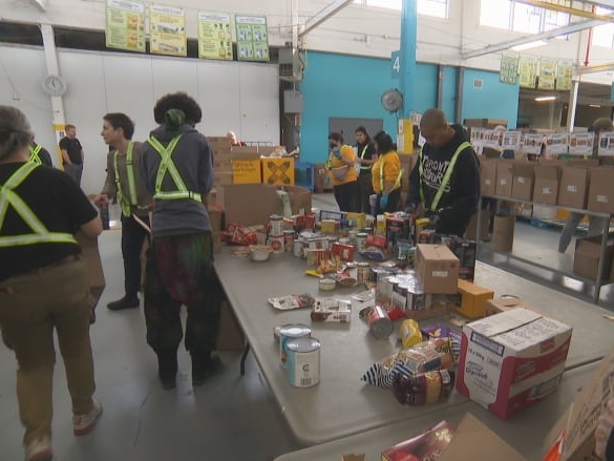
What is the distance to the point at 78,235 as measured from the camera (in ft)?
8.13

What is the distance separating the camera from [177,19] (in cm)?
673

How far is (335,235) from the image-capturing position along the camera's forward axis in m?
2.68

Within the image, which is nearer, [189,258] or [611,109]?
[189,258]

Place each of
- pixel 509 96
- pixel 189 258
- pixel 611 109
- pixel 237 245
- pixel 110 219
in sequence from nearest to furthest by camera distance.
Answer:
pixel 189 258, pixel 237 245, pixel 110 219, pixel 509 96, pixel 611 109

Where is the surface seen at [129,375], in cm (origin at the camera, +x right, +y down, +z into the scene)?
(-104, 86, 256)

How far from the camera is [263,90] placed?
10.2 meters

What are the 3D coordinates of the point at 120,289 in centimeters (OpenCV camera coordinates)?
(-170, 54, 396)

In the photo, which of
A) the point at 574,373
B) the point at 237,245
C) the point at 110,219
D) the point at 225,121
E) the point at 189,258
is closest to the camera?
the point at 574,373

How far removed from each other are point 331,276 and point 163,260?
2.79 ft

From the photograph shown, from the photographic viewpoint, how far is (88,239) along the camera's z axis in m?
2.47

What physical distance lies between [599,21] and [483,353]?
10.0 m

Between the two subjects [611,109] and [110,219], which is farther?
[611,109]

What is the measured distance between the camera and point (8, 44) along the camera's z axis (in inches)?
333

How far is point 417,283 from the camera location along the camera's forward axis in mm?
1594

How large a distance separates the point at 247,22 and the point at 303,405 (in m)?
7.23

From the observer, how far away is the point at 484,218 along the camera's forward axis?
533cm

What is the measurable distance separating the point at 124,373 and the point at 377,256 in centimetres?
167

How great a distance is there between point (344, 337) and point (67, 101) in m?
9.58

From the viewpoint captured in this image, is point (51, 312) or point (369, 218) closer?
point (51, 312)

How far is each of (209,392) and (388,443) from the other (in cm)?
166

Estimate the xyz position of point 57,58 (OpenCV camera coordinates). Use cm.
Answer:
(-497, -345, 879)

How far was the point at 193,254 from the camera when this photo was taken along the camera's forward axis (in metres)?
2.16
